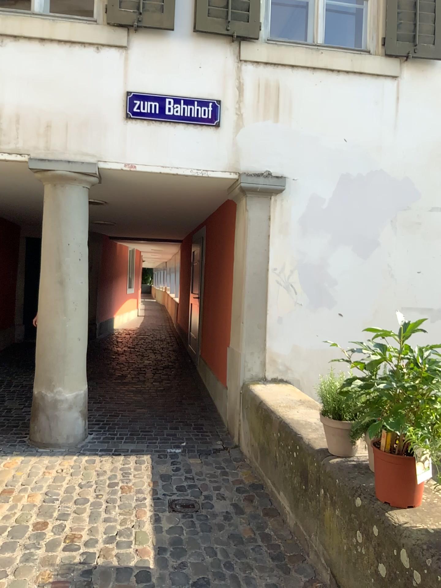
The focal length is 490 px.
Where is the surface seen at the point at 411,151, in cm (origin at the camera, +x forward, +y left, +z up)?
(431, -166, 123)

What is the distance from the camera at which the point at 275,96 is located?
13.4 ft

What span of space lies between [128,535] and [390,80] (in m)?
4.05

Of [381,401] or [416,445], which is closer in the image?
[416,445]

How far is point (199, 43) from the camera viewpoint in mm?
3986

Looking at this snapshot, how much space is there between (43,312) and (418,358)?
2.98 meters

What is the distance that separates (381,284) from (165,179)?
82.0 inches

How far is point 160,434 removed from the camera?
4.28 m

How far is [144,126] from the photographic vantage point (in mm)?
3914

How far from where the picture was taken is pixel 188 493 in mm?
3182

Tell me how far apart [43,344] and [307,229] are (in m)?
2.36

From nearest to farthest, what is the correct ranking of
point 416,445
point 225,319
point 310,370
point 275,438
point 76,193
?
point 416,445, point 275,438, point 76,193, point 310,370, point 225,319

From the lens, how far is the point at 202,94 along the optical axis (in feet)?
13.1

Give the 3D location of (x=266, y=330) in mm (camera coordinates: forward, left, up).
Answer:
(4113, -377, -322)

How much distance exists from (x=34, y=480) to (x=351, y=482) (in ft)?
7.06

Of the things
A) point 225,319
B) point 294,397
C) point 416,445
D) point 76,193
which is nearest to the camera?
point 416,445

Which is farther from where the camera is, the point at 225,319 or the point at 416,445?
the point at 225,319

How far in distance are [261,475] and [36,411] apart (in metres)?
1.85

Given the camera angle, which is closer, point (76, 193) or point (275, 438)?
point (275, 438)

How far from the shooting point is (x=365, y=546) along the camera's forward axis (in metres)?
1.95

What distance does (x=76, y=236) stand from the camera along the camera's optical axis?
3.88 metres

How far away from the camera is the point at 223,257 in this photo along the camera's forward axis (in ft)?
16.4

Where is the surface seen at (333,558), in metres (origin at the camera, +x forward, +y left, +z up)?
(2.24, -0.51, -1.21)
